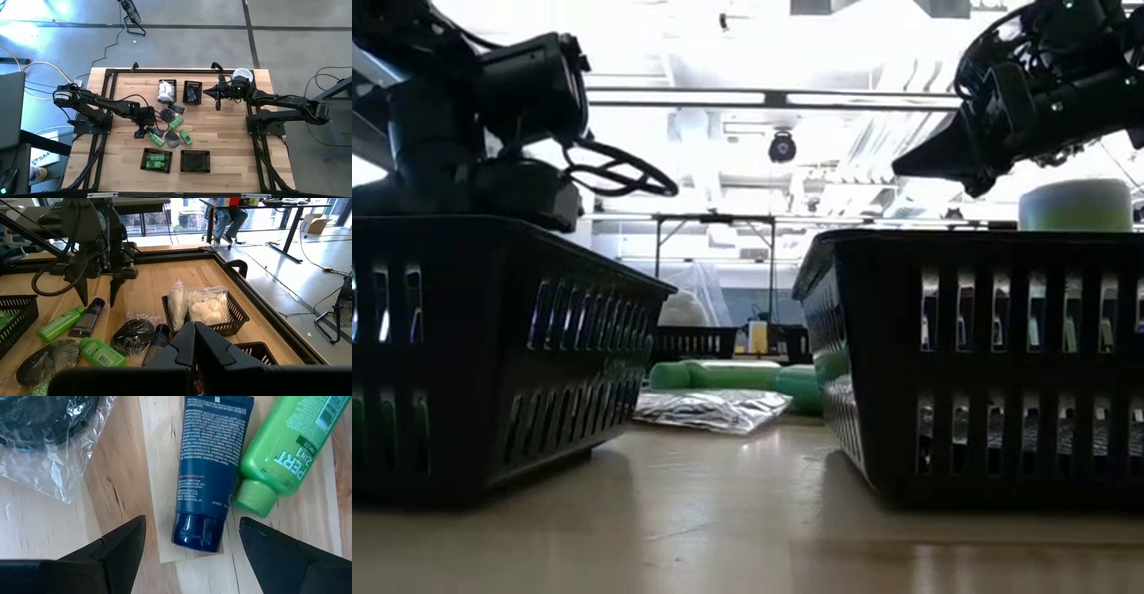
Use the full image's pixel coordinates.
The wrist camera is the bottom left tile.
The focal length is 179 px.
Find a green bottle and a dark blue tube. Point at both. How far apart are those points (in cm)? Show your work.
Green bottle: at (291, 448), depth ≈ 9.5 cm
Dark blue tube: at (209, 478), depth ≈ 9.5 cm
Gap across the image ≈ 4.7 cm
Depth gap = 9.5 - 9.5 = 0.0 cm
Total distance = √(gap across the image² + depth gap²) = √(4.7² + 0.0²) = 4.7 cm
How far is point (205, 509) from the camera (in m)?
0.093
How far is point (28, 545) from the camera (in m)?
0.110
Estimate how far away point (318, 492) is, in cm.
12.4
